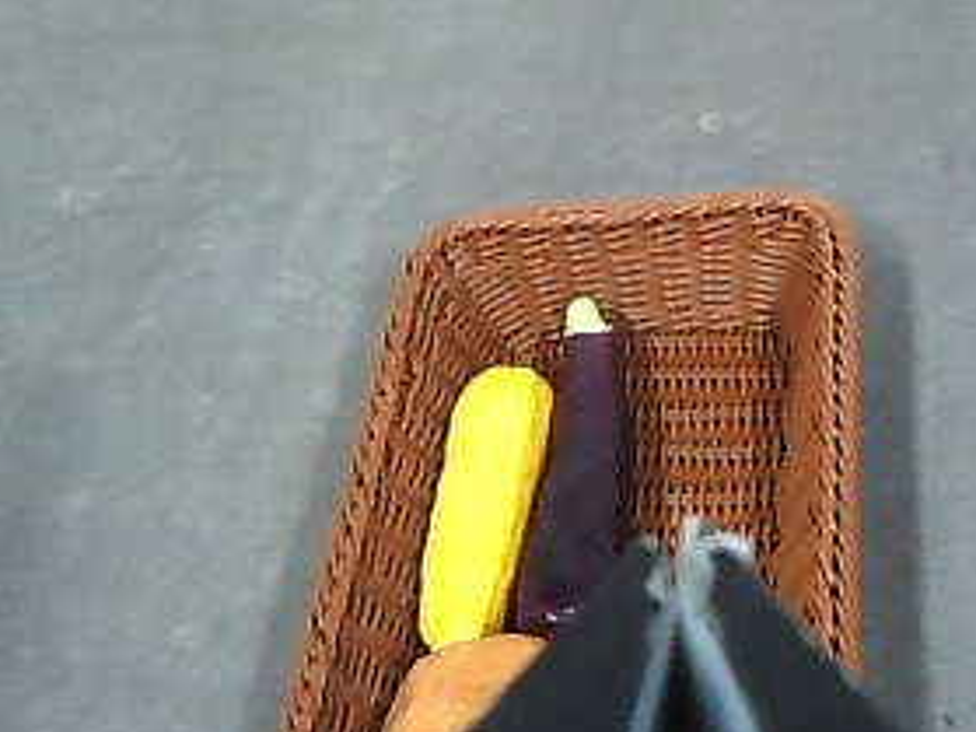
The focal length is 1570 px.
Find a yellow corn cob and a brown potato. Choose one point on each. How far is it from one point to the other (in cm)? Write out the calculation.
Yellow corn cob: at (501, 418), depth ≈ 60.4 cm
Brown potato: at (453, 681), depth ≈ 51.9 cm
Difference in the image plane ≈ 7.9 cm
Depth difference = 60.4 - 51.9 = 8.5 cm
Straight-line distance = sqrt(difference in the image plane^2 + depth difference^2) = sqrt(7.9^2 + 8.5^2) = 11.6 cm
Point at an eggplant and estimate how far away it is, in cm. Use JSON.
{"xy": [571, 548], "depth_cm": 56.8}
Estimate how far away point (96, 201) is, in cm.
81.0
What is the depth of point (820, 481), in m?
0.569
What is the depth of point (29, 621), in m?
0.638
